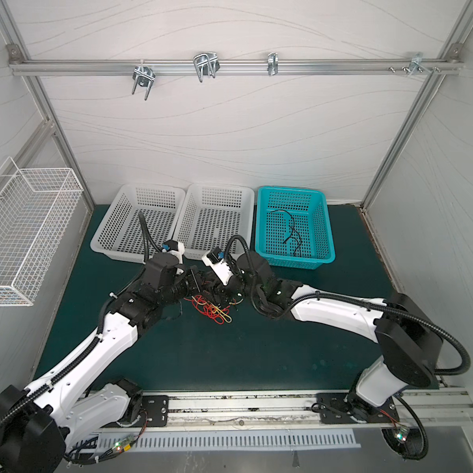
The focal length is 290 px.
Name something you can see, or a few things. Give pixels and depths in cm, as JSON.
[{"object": "black cable", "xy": [294, 229], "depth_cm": 115.9}, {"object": "teal plastic basket", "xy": [294, 226], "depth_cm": 116.6}, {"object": "aluminium base rail", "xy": [208, 405], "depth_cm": 76.6}]
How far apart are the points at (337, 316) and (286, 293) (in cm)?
12.4
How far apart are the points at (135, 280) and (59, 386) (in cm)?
22.8
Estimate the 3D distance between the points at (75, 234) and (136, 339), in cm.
75.6
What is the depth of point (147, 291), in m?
0.602
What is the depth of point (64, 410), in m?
0.424
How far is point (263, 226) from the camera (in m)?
1.166
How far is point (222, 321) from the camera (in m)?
0.898
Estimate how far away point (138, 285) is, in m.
0.605
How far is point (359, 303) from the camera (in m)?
0.525
